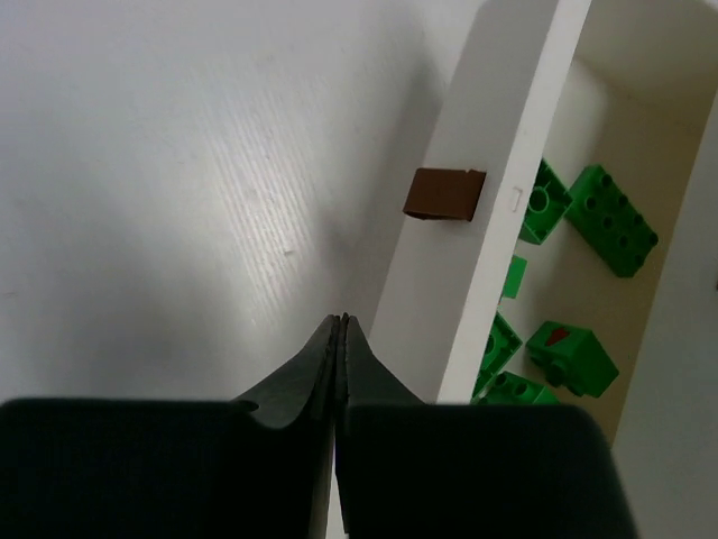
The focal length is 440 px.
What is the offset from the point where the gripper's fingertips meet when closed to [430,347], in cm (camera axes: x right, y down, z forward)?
(3.3, 1.1, 1.8)

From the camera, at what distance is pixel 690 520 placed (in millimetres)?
148

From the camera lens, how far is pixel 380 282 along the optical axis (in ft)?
1.00

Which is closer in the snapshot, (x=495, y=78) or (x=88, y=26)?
(x=495, y=78)

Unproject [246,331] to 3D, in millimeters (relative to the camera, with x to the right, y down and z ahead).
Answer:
(-71, 35, 277)

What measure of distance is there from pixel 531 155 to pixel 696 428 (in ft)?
0.37

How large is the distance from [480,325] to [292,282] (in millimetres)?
154

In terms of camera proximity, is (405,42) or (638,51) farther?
(405,42)

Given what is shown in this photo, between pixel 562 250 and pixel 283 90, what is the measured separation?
7.63 inches

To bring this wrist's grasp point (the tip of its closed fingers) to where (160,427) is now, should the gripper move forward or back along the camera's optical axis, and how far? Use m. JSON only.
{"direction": "back", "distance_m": 0.117}

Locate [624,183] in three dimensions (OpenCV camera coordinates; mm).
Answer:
(156, -54, 256)

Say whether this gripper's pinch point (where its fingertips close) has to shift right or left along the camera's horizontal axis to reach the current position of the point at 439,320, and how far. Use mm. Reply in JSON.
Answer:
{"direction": "right", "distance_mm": 37}

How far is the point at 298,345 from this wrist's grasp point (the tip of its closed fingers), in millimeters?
147

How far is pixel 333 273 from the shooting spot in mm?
294

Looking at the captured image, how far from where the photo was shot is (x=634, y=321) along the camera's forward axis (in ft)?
0.86

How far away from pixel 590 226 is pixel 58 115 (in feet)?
0.98

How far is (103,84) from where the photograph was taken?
241 mm

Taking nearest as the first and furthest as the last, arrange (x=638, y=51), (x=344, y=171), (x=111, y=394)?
(x=638, y=51) < (x=111, y=394) < (x=344, y=171)

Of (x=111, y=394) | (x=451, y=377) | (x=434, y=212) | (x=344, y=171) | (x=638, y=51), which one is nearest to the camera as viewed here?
(x=451, y=377)

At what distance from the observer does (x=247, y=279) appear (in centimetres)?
27.5

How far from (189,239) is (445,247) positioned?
6.33 inches

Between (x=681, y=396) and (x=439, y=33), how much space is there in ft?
0.88

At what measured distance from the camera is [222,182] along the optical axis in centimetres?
26.6

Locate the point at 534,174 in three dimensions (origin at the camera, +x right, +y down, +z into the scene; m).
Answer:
(0.065, -0.038, 0.162)

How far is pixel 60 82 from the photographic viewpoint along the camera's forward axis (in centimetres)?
23.4

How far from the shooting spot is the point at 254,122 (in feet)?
0.89

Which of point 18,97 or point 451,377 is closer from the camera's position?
point 451,377
